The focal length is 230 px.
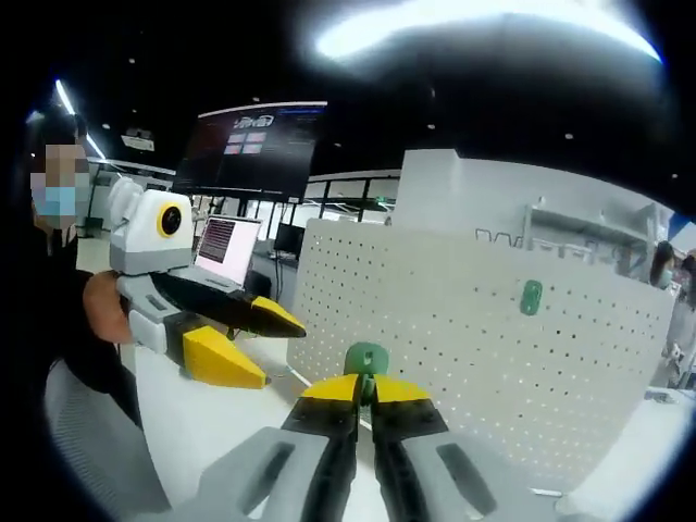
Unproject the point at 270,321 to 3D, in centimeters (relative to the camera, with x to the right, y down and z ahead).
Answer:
(-7.2, 4.4, 17.0)

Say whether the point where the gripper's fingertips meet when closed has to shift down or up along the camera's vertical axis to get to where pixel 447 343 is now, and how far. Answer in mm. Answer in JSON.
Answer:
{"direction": "down", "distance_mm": 52}

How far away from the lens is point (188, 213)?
148mm

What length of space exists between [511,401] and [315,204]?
5.202m

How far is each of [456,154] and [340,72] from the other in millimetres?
1747

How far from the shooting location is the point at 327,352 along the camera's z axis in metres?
0.435

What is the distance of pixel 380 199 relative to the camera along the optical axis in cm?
397.0

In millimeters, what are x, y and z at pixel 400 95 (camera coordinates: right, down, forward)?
(416, -1773, 1874)

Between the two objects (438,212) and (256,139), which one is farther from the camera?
(438,212)

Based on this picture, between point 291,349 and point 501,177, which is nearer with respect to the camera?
point 291,349

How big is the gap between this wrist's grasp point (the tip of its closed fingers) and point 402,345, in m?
0.227

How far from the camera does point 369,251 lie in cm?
38.8

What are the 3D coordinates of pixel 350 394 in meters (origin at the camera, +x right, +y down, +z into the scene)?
(-0.004, 0.052, 0.083)

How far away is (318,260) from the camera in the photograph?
18.28 inches

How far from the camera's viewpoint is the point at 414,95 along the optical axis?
1816mm

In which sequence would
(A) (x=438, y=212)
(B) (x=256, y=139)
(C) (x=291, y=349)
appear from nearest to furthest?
(C) (x=291, y=349), (B) (x=256, y=139), (A) (x=438, y=212)

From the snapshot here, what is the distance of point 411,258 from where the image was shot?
339mm

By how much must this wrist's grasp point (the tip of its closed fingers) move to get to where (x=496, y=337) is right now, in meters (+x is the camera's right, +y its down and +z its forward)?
(0.167, 0.038, 0.126)

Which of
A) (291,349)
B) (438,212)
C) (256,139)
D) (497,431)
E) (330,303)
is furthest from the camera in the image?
(438,212)

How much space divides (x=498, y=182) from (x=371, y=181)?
240.5 centimetres

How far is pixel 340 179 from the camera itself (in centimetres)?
458.5

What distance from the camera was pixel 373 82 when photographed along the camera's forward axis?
5.797 ft

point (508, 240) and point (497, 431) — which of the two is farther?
point (508, 240)

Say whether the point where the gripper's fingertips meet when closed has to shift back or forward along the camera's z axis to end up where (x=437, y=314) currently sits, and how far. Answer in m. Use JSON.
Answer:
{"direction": "forward", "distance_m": 0.180}

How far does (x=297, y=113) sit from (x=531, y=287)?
0.753 metres

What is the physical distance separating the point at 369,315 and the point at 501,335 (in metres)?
0.213

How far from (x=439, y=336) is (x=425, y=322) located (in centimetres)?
3.0
